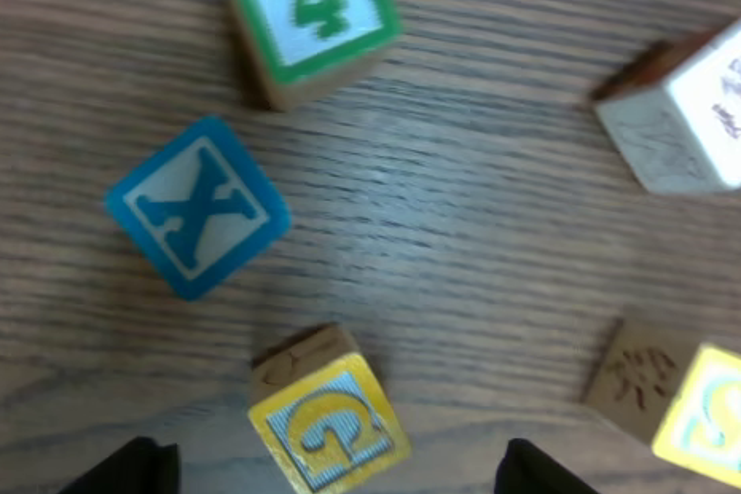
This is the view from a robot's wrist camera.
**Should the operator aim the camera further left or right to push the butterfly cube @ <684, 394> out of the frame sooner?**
Left

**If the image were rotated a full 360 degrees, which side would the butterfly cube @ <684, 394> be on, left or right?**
Right

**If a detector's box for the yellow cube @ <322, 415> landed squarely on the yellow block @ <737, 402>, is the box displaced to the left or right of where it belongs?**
Right

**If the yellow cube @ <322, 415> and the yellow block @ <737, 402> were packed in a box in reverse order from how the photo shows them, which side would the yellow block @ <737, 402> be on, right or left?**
Left

